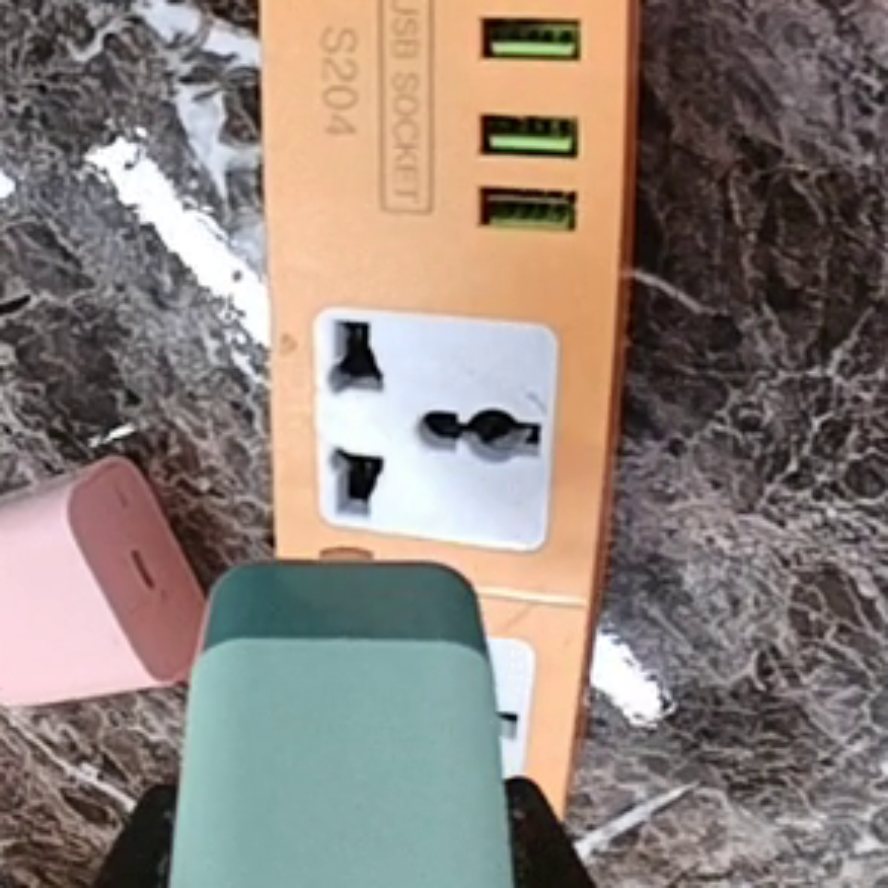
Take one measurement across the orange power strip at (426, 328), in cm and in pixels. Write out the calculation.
True size ≈ 4.8 cm
Edge pixels: (275, 328), (621, 328)
Size in the image = 621 − 275 = 346 px
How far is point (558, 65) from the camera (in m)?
0.126
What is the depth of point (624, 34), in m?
0.122
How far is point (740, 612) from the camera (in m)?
0.169
